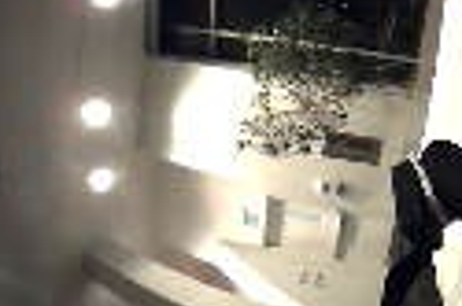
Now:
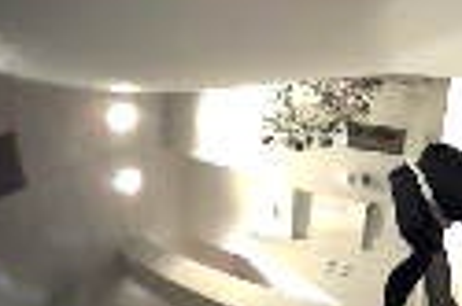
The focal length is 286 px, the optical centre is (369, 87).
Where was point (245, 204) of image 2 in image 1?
[217, 210]
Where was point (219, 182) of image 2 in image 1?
[191, 187]
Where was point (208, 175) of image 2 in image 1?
[180, 179]
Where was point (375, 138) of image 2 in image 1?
[351, 147]
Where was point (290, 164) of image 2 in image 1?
[264, 170]
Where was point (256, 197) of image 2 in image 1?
[229, 203]
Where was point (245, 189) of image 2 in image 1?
[218, 195]
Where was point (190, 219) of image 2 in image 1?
[160, 224]
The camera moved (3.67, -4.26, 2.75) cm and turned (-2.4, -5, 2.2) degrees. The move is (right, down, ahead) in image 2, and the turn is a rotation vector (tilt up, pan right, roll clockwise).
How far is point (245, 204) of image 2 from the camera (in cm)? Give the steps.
Match in image 1: (217, 210)
Lens distortion: too large to triangulate
Depth by eye ≈ 387.6 cm
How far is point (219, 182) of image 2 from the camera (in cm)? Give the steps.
Match in image 1: (191, 187)
Lens distortion: too large to triangulate
Depth by eye ≈ 387.1 cm
